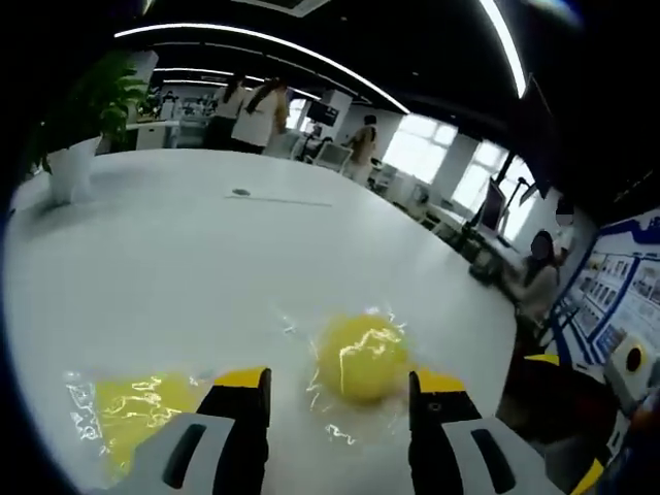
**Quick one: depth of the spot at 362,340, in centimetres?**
roughly 16.9cm

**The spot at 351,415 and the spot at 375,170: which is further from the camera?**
the spot at 375,170

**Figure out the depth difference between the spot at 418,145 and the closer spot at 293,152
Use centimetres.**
roughly 212.5cm

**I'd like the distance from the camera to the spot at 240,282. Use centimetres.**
roughly 22.7cm

